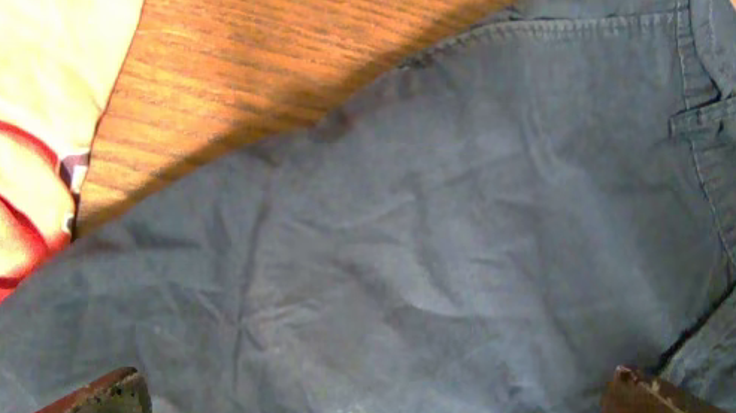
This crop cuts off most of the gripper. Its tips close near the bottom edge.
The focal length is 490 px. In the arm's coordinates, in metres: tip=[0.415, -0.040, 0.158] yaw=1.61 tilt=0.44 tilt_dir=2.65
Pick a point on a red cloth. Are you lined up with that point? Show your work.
Red cloth: pixel (18, 20)
Spot straight below the gripper: (304, 258)
Offset right in the picture ≈ -0.121 m
Offset up in the picture ≈ 0.109 m
Picture right, in the arm's axes = (cos(yaw), sin(yaw)) = (cos(1.61), sin(1.61)) = (-0.039, 0.999)
Picture up, in the arm's axes = (-sin(yaw), cos(yaw)) = (-0.999, -0.039)
Move = offset right × picture right + offset up × picture up = -0.121 × (-0.039, 0.999) + 0.109 × (-0.999, -0.039) = (-0.104, -0.125) m
Goal = tip + move = (0.415, -0.040) + (-0.104, -0.125) = (0.311, -0.165) m
Distance to move = √((-0.104)² + (-0.125)²) = 0.163 m
Lined up (within 0.02 m)? 0.163 ≥ 0.02, so no
